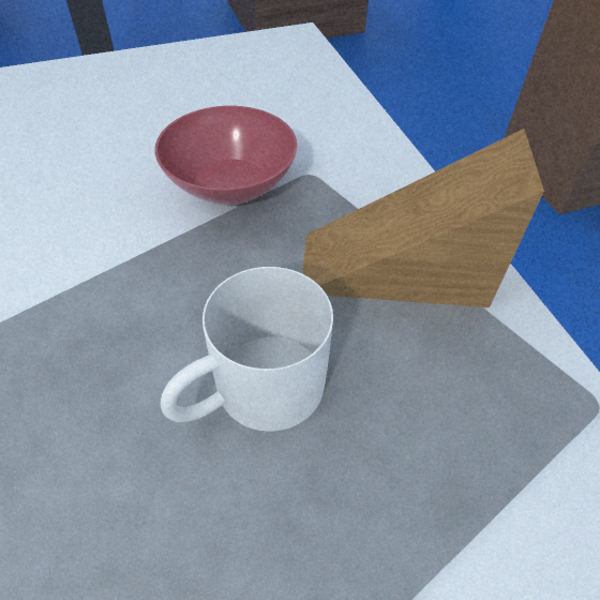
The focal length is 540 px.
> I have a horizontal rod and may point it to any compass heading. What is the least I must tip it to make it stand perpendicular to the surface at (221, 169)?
90 degrees
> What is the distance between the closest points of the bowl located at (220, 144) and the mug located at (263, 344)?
13 cm
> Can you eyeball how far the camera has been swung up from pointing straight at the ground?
39 degrees
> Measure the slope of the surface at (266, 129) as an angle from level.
61 degrees
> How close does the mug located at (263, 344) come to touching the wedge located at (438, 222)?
5 cm
